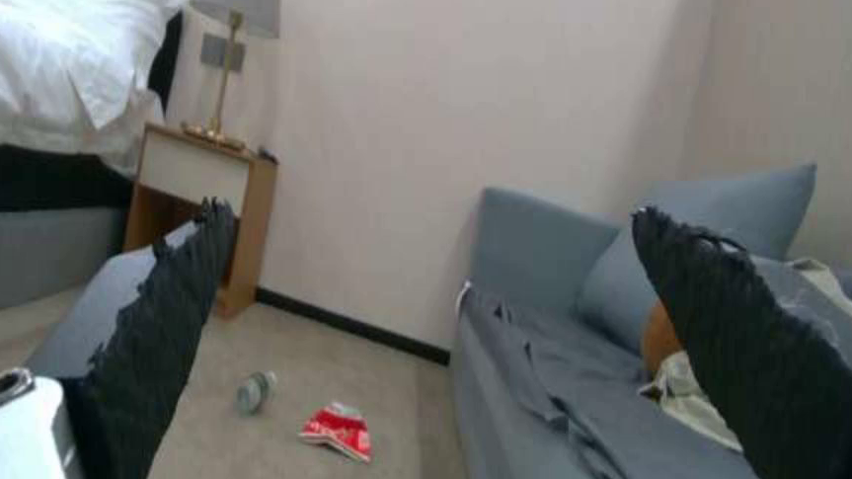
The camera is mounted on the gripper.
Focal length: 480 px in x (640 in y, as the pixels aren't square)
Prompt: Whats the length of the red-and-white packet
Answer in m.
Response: 0.145 m.

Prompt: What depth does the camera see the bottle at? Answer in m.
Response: Depth: 1.150 m.

